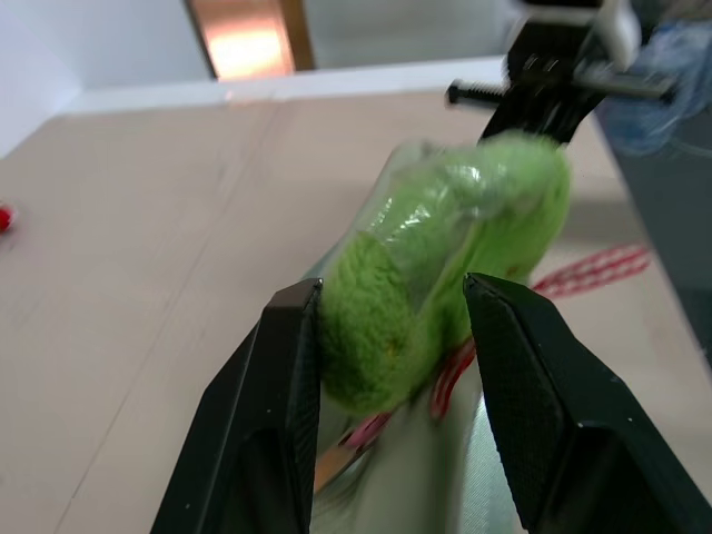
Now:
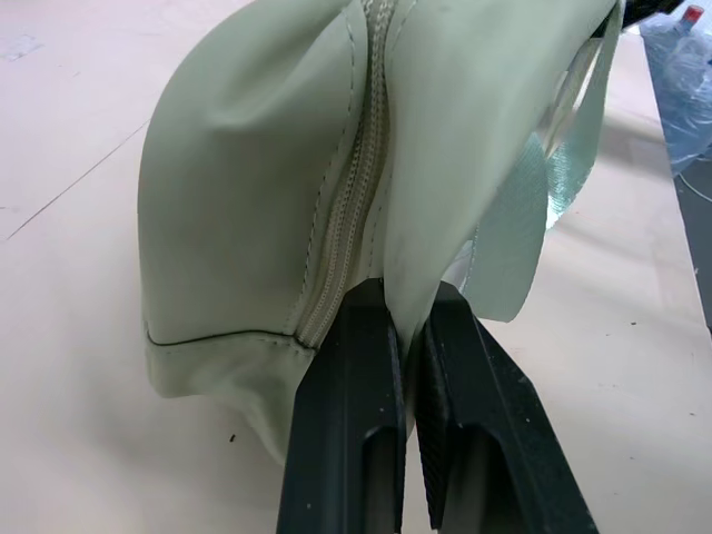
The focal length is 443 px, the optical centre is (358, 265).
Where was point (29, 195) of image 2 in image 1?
[49, 488]
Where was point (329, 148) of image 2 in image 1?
out of view
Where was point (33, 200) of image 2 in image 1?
[54, 494]
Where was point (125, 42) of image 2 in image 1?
[101, 276]
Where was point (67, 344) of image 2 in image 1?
out of view
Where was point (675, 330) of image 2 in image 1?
[694, 439]
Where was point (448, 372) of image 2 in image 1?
on the gripper
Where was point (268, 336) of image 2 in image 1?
out of view
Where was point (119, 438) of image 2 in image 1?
out of view
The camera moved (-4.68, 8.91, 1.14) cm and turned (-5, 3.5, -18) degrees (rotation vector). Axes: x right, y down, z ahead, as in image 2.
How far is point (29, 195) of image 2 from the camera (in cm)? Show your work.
Match in image 1: (49, 488)
Lens distortion: too large to triangulate
Estimated depth ≈ 25.5 cm
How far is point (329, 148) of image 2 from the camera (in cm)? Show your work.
Match in image 1: out of view, so can't triangulate
Estimated depth ≈ 9.0 cm
